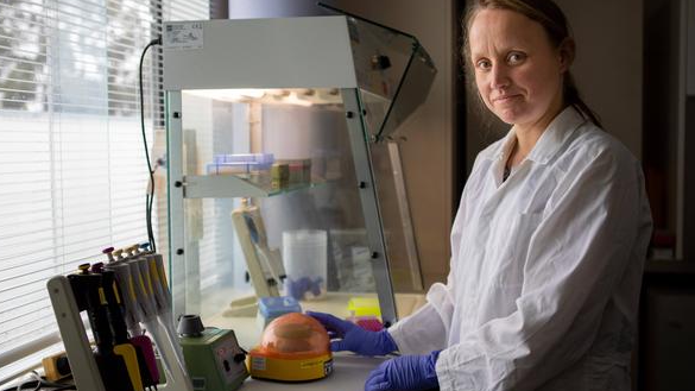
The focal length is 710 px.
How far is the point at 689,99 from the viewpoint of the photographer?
3419 millimetres

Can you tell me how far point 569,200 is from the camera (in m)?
1.47

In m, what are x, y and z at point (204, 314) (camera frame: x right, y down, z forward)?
(-0.41, 0.34, 2.06)

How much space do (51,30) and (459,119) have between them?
88.1 inches

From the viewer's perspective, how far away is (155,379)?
1.34 m

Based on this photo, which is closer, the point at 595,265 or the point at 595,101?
the point at 595,265

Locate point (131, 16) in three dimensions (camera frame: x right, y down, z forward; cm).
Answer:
(-71, -59, 234)

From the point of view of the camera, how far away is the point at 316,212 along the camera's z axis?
2.35 meters

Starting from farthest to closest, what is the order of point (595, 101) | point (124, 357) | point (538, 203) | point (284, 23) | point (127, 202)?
point (595, 101) → point (127, 202) → point (284, 23) → point (538, 203) → point (124, 357)

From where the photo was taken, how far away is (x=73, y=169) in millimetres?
2012

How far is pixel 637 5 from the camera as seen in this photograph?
11.9ft

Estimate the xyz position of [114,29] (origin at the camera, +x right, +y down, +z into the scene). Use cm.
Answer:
(-73, -53, 225)

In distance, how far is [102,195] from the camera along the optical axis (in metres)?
2.18

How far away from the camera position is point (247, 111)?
210 centimetres

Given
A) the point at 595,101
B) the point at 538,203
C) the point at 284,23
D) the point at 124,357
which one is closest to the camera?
the point at 124,357

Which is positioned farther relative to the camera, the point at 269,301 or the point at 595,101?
the point at 595,101

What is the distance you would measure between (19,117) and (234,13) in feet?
4.16

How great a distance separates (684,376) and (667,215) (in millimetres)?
794

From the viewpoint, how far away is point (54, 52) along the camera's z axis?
1927 mm

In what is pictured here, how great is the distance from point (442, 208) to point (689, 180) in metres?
1.29

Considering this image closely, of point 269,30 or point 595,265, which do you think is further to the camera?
point 269,30

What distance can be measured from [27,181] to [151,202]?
17.1 inches

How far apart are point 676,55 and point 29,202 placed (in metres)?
2.95
